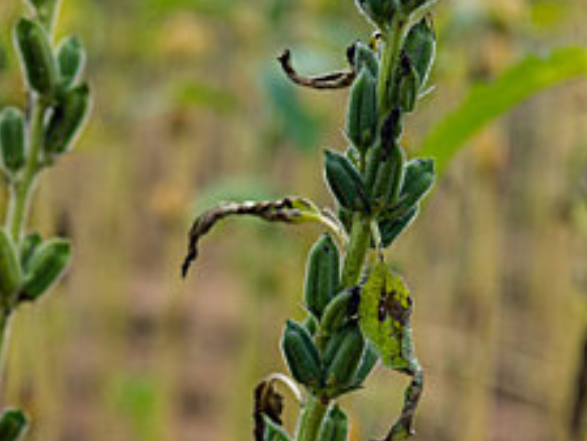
Work out how far the dried curled leaf located at (251, 210) is from the camera's viewpoint.
[a] 61.3 cm
[b] 201.6 cm
[c] 33.8 cm
[d] 111.2 cm
Answer: a
